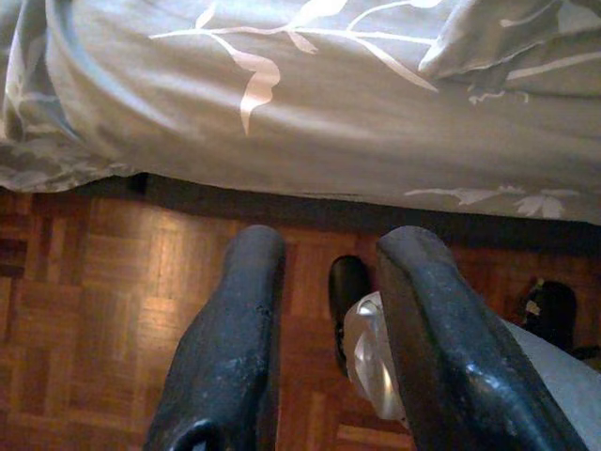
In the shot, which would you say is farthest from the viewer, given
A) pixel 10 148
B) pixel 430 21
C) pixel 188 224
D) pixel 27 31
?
pixel 188 224

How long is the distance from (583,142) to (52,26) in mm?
390

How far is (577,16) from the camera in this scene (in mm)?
190

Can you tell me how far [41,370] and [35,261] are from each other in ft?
0.698

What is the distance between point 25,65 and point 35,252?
1.884ft

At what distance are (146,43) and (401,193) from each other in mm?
233

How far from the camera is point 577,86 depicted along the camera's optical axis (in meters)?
0.227

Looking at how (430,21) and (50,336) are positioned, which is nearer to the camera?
(430,21)

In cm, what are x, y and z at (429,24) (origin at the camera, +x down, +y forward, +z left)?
(-13.0, 23.9, -8.1)

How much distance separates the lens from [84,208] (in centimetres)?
71.6

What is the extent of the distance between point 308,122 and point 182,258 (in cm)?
50.5

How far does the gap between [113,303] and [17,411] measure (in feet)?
0.963

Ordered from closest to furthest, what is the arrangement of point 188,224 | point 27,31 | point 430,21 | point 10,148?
1. point 430,21
2. point 27,31
3. point 10,148
4. point 188,224

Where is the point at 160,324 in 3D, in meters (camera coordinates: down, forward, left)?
(0.185, 0.699, 0.271)

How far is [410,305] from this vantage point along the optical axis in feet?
0.242

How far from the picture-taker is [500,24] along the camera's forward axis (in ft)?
0.655

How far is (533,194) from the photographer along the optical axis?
12.36 inches

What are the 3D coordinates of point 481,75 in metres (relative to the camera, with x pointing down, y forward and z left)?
(-0.093, 0.228, -0.109)

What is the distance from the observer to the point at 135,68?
0.273 meters

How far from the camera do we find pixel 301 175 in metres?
0.317

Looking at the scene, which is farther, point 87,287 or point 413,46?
point 87,287

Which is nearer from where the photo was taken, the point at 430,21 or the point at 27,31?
the point at 430,21

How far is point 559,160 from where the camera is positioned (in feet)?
0.860
